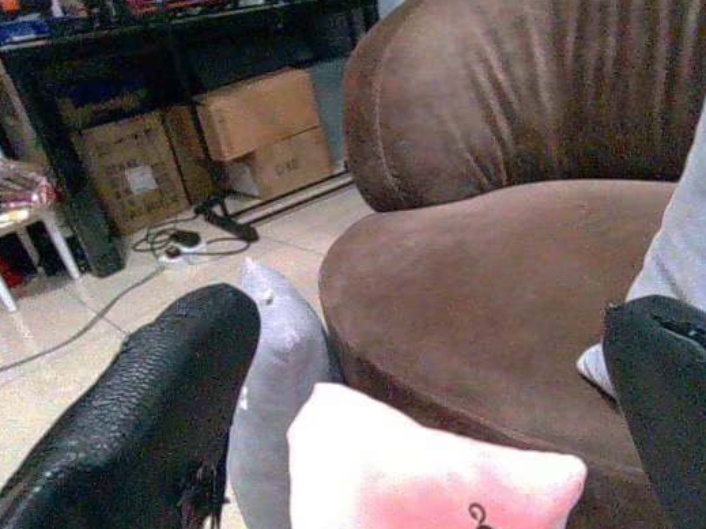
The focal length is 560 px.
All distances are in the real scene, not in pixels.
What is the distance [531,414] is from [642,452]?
356mm

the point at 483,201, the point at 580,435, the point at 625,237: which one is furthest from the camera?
the point at 483,201

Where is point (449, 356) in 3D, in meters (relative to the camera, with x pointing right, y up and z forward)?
(0.087, -0.083, 0.490)

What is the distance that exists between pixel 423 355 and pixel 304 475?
15.2 cm

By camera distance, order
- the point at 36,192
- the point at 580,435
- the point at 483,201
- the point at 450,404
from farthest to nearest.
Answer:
1. the point at 36,192
2. the point at 483,201
3. the point at 450,404
4. the point at 580,435

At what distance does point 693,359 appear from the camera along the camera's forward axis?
0.072 m

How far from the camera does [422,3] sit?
80.6 centimetres

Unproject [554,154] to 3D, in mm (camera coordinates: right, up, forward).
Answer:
(308, 168, 827)

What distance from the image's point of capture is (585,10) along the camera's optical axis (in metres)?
0.767

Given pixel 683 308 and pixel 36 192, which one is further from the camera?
pixel 36 192

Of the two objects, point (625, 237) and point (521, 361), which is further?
point (625, 237)

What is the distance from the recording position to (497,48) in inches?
31.43

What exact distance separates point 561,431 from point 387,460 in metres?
0.138

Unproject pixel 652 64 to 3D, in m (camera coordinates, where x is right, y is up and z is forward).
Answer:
(0.404, 0.270, 0.722)

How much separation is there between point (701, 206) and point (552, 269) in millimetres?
216

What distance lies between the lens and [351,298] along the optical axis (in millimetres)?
621

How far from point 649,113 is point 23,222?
1.626 metres

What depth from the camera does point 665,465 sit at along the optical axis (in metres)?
0.081

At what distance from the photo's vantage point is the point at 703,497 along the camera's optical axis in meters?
0.071

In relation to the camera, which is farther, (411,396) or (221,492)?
(411,396)

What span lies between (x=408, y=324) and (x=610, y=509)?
235mm

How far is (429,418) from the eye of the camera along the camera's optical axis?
0.499m

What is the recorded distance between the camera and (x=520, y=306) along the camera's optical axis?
0.494m
